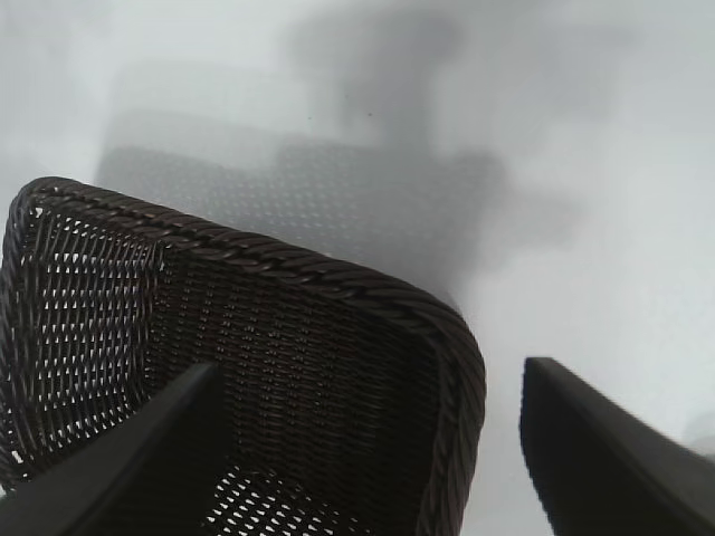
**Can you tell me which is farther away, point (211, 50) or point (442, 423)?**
point (211, 50)

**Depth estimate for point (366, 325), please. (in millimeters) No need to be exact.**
337

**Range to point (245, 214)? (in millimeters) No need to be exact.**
382

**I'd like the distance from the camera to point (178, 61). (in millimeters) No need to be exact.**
415

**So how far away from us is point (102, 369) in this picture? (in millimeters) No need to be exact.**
391

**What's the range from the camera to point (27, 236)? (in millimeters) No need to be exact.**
346

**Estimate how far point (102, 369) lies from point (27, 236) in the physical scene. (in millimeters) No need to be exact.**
102

